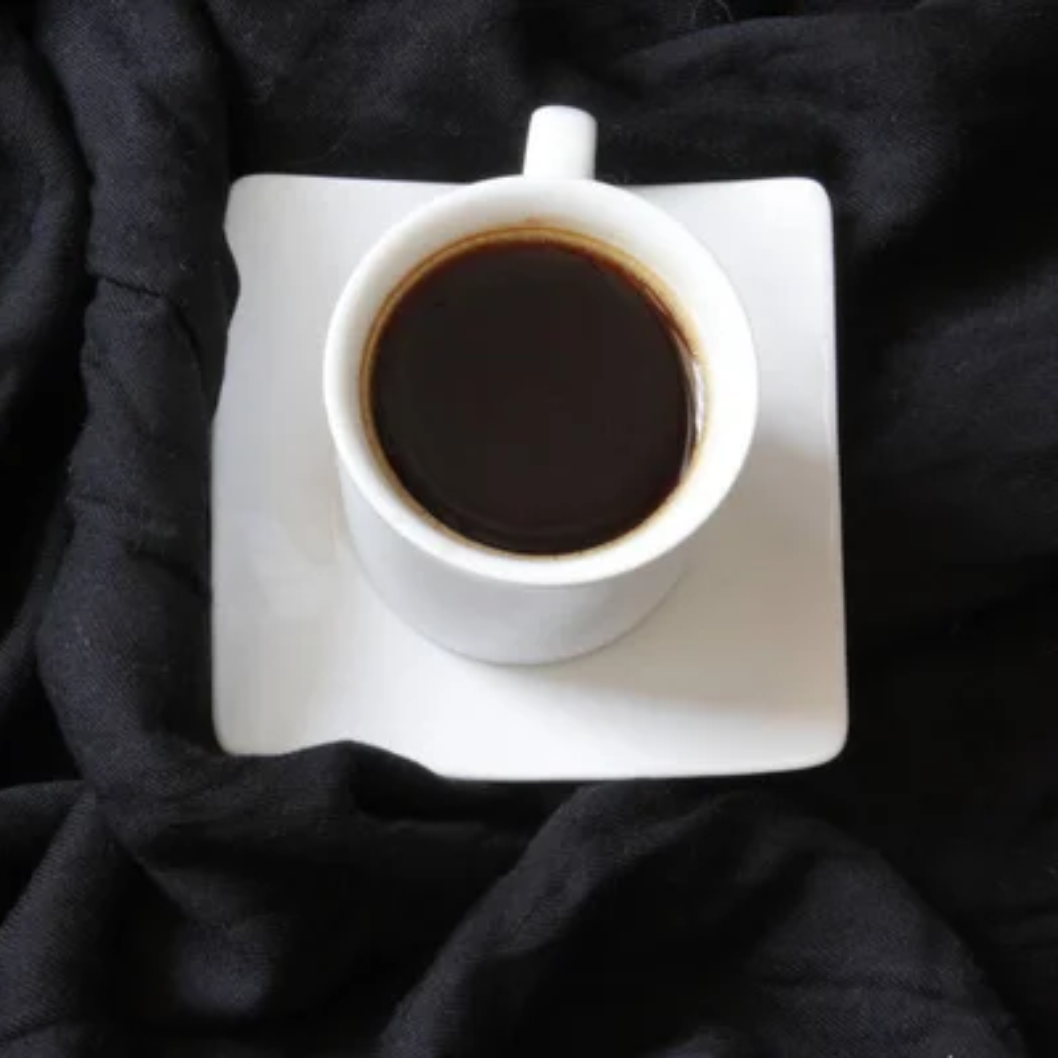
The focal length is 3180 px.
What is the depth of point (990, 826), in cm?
60.5
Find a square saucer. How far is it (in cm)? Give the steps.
Location: (593, 704)
Edge pixels: (218, 488), (842, 577)
Span in pixels = sqrt((842 - 218)**2 + (577 - 488)**2) = 630 px
True span ~ 11.7 cm
Distance from the camera = focal length * true span / span in pixels = 3180 * 11.7 / 630 = 59.1 cm
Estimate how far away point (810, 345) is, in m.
0.596
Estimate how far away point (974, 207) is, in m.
0.624
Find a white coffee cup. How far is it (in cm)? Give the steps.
Location: (538, 583)
Edge pixels: (490, 657), (591, 117)
Span in pixels = sqrt((591 - 490)**2 + (657 - 117)**2) = 549 px
True span ~ 9.7 cm
Distance from the camera = focal length * true span / span in pixels = 3180 * 9.7 / 549 = 56.2 cm
